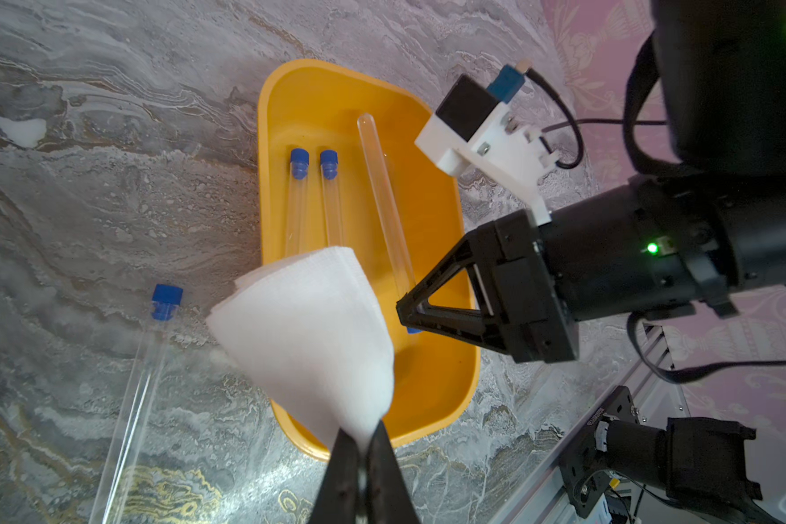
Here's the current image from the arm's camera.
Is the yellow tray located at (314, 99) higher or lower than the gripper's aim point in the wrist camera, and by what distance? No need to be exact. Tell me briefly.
About 0.09 m up.
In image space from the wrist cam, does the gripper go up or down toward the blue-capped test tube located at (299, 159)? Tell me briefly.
Up, in the camera frame.
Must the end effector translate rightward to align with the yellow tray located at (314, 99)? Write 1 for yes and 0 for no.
0
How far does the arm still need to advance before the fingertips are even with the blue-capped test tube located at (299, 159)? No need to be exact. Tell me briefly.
Roughly 0.19 m ahead of the tips.
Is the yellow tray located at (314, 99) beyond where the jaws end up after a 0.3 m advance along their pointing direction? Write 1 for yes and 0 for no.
0
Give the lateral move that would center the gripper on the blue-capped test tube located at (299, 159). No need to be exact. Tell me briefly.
Just about 0.05 m left.
